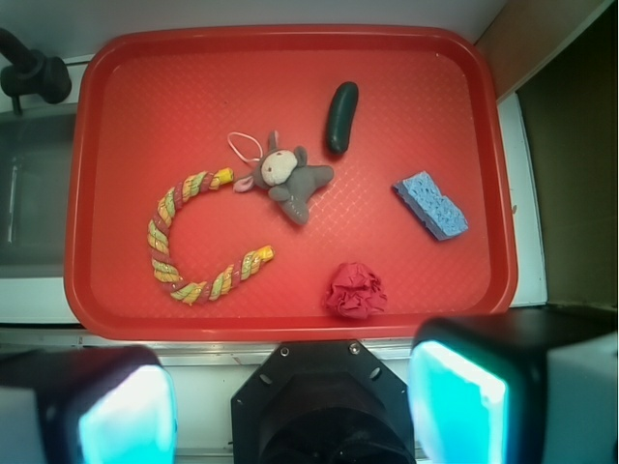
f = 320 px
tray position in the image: (291,59)
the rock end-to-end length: No rock in view
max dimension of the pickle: 2.9 in
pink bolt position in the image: No pink bolt in view
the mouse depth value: 10.9 in
